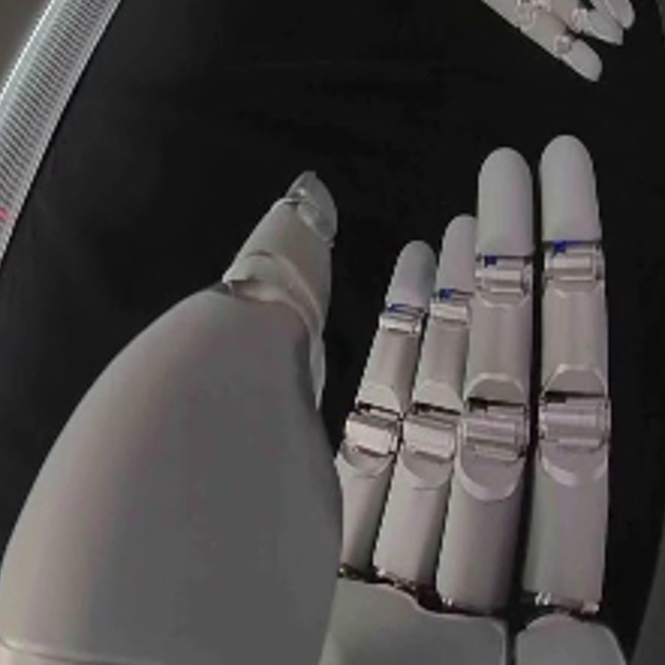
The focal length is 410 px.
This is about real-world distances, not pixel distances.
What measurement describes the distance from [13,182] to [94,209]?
0.44 m

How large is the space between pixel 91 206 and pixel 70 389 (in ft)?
1.20

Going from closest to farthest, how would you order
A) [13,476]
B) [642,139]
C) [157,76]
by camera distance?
[642,139] < [13,476] < [157,76]

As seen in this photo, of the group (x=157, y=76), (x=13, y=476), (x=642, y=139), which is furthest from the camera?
(x=157, y=76)

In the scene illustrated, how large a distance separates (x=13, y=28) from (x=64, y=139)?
391 millimetres

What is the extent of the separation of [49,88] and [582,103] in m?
1.42

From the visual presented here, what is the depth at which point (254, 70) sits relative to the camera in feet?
2.61

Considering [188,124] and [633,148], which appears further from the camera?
[188,124]

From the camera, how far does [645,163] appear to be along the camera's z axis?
1.758 feet

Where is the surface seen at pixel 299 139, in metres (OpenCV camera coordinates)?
(-0.058, -0.284, 0.719)

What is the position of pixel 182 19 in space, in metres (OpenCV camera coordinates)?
(-0.394, -0.687, 0.938)

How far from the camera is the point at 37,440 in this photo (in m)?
0.71

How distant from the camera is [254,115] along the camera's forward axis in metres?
0.77

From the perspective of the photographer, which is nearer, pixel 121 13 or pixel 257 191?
pixel 257 191

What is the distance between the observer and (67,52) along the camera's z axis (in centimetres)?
103.2

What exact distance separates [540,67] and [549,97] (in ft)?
0.19

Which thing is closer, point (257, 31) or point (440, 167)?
point (440, 167)

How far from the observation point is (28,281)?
86.0cm

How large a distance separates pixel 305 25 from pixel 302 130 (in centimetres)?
24.2

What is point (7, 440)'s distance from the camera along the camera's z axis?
0.74 m

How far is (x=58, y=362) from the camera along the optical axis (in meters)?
0.75

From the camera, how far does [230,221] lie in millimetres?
716

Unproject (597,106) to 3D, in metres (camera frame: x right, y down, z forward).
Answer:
(0.457, -0.305, 0.580)
